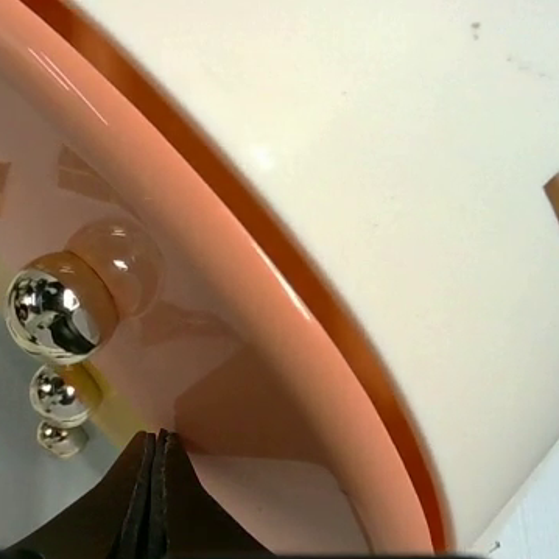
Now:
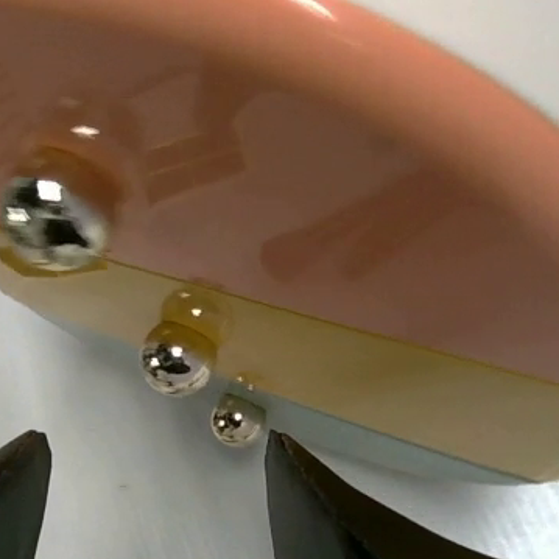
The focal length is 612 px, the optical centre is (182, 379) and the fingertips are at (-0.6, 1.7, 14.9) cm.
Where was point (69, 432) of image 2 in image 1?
out of view
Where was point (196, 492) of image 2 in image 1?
out of view
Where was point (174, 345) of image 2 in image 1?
[70, 384]
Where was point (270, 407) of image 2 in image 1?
[92, 436]
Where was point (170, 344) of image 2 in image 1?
[67, 382]
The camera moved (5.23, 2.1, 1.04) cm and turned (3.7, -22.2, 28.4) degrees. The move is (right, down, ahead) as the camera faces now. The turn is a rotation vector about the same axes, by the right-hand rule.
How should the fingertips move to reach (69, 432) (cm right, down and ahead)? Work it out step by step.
Match in image 1: out of view, so can't triangulate
Depth by eye ≈ 34.4 cm
Right of the camera = (x − centre x) × depth ÷ focal length = (69 − 182) × 34.4 ÷ 612 = -6.4 cm
Down from the camera = (y − centre y) × depth ÷ focal length = (432 − 379) × 34.4 ÷ 612 = 3.0 cm
From the fingertips = (right, down, depth) − fingertips = (-6.4, 3.0, 34.4) − (-0.6, 1.7, 14.9) = (-5.8, 1.3, 19.5) cm
Between the fingers? no
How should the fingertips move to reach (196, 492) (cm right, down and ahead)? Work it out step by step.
Match in image 1: out of view, so can't triangulate
Depth by eye ≈ 30.8 cm
Right of the camera = (x − centre x) × depth ÷ focal length = (196 − 182) × 30.8 ÷ 612 = 0.7 cm
Down from the camera = (y − centre y) × depth ÷ focal length = (492 − 379) × 30.8 ÷ 612 = 5.7 cm
From the fingertips = (right, down, depth) − fingertips = (0.7, 5.7, 30.8) − (-0.6, 1.7, 14.9) = (1.3, 4.0, 15.9) cm
Between the fingers? no
